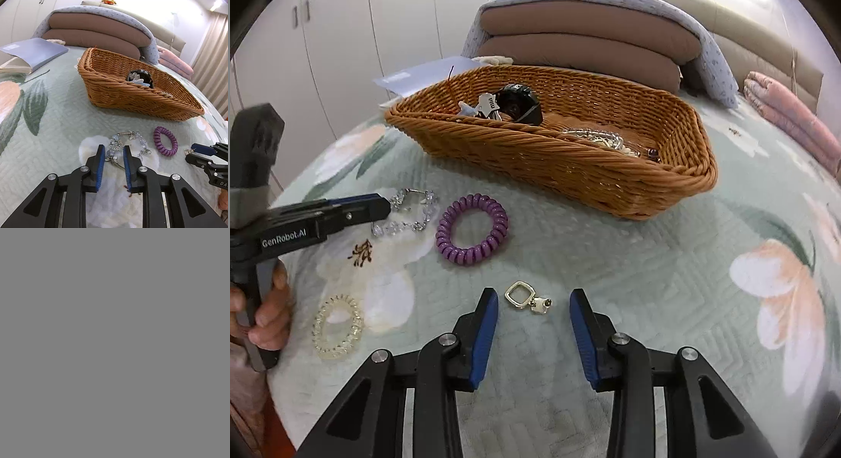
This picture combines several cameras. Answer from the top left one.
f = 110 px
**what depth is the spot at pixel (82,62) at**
~0.134 meters

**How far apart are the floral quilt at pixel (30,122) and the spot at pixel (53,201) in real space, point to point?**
~0.111 meters

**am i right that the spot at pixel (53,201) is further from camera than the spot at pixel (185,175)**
nope

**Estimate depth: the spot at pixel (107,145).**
~0.132 meters

